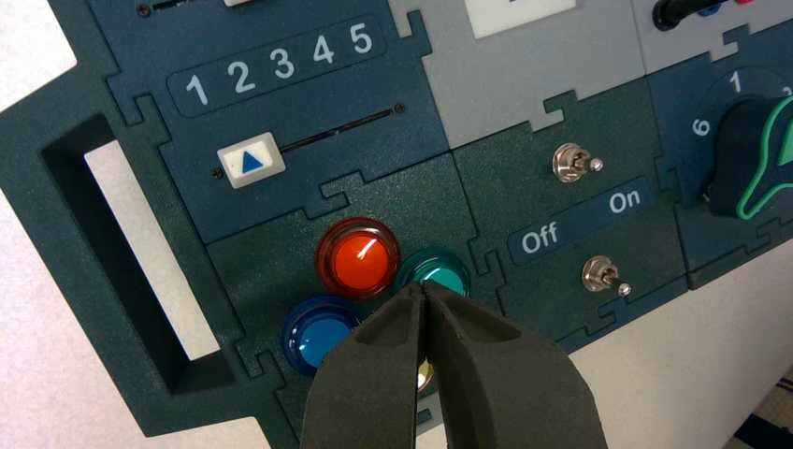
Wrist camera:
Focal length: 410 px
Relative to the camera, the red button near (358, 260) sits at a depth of 6 inches.
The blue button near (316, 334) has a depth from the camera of 6 inches.
